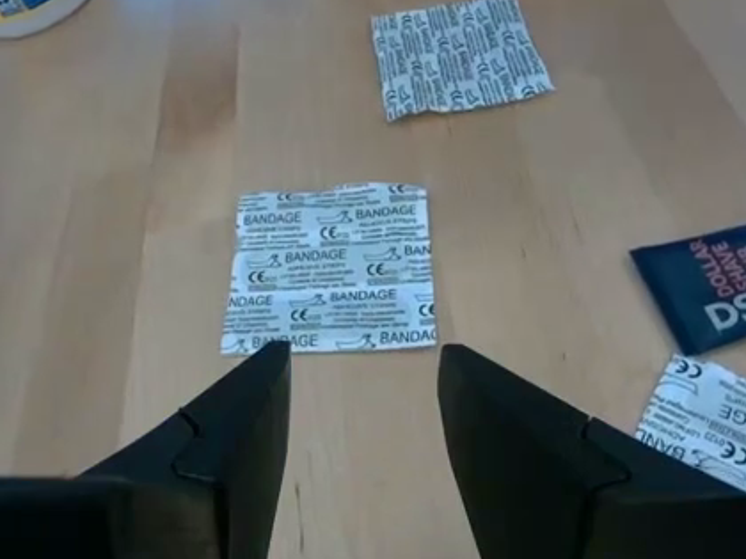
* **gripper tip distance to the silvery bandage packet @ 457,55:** 9.9 in
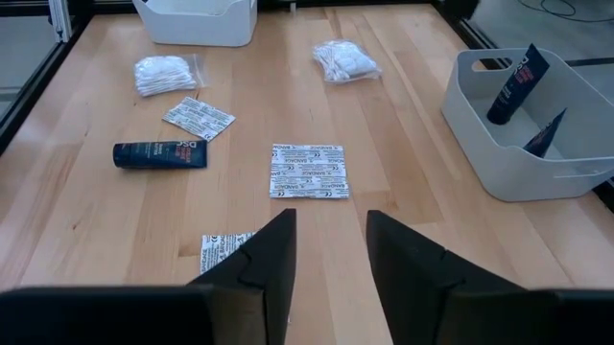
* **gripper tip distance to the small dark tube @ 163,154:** 12.4 in
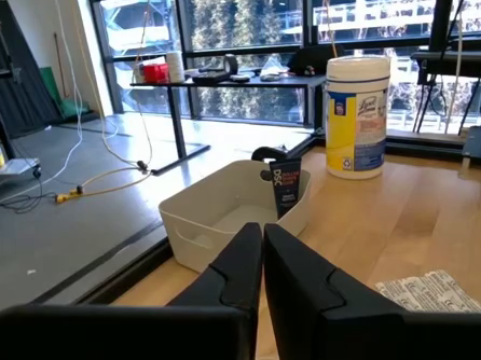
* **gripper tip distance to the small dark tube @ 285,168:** 15.2 in
